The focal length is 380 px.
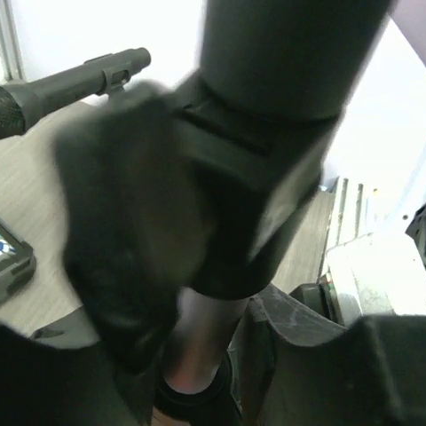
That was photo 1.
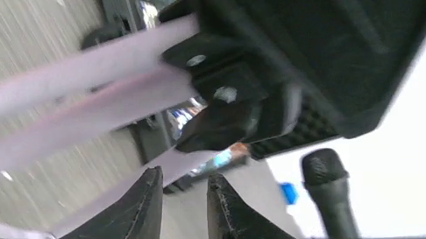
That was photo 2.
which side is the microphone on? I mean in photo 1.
Left.
